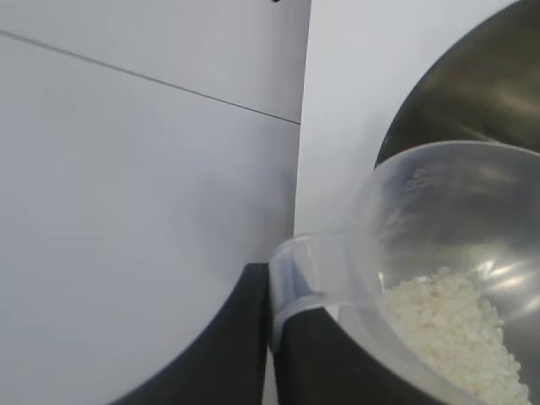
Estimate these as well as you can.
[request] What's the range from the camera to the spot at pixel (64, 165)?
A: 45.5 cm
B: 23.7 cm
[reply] A: 45.5 cm
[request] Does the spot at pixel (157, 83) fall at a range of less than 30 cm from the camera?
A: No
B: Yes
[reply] A: No
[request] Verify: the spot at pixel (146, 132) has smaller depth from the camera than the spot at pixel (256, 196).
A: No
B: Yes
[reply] B: Yes
